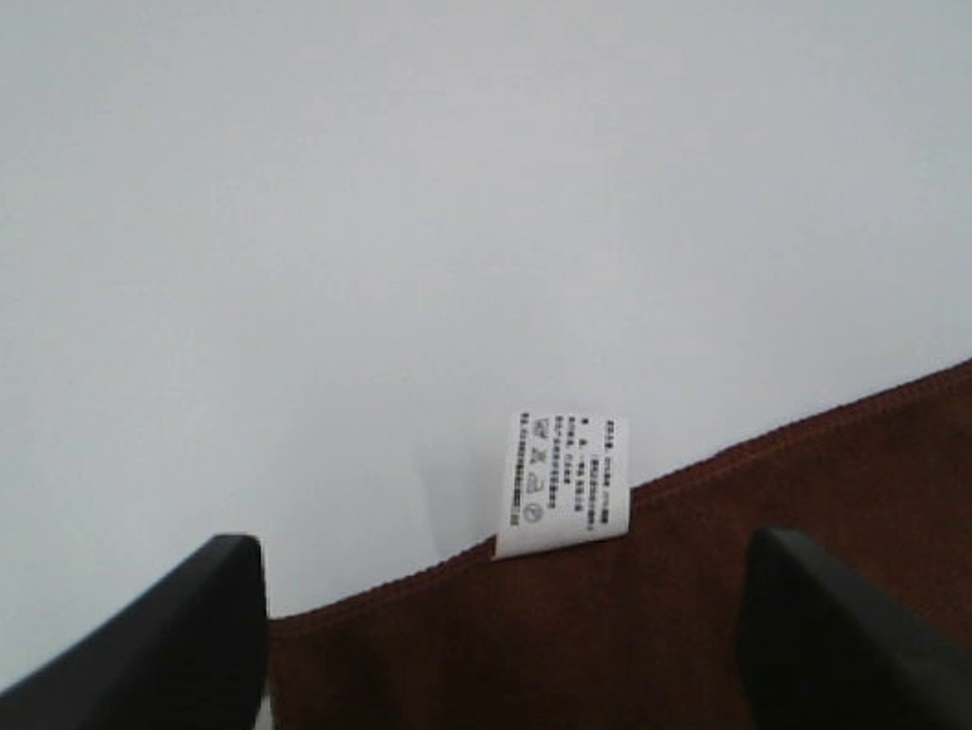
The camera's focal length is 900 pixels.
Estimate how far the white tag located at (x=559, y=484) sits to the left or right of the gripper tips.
Right: 1.5 cm.
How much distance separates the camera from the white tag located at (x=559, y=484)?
20.9 cm.
